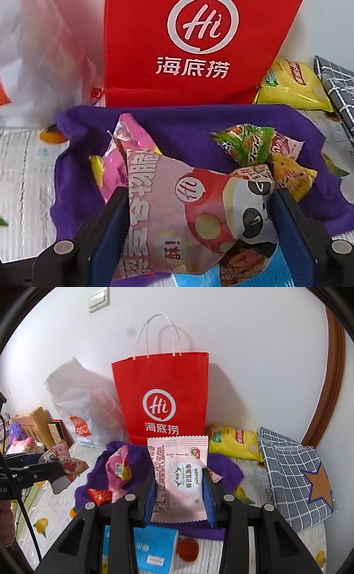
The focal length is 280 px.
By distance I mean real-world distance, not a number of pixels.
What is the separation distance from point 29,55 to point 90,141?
0.407ft

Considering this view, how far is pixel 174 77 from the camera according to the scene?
1.173ft

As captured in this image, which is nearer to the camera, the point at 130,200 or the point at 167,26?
the point at 130,200

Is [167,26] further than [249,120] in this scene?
No

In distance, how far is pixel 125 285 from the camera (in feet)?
0.757

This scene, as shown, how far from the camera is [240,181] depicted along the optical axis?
0.357 feet

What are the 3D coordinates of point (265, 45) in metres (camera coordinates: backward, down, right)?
(-0.331, -0.125, 0.113)

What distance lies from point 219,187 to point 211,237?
0.019m

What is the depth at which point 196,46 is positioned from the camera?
320 mm

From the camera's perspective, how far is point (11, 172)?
30.6cm

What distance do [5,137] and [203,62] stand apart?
0.945 feet

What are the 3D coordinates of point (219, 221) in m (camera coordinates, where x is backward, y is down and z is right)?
(-0.099, 0.029, 0.015)

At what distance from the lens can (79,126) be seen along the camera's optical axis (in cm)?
31.7

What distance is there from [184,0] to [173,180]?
233 millimetres

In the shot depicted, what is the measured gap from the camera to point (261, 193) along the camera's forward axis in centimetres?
10.7

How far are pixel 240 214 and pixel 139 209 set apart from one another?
0.123ft

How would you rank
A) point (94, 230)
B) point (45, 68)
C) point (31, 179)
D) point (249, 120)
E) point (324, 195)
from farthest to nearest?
point (249, 120) → point (324, 195) → point (31, 179) → point (45, 68) → point (94, 230)

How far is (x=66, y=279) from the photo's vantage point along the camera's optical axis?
0.221ft

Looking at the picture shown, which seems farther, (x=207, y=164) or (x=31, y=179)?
(x=207, y=164)

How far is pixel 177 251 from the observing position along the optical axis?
0.099 metres

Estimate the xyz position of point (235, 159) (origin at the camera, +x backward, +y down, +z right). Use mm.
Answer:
(-359, 22, 76)

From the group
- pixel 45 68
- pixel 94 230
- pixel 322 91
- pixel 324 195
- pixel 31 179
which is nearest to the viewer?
pixel 94 230
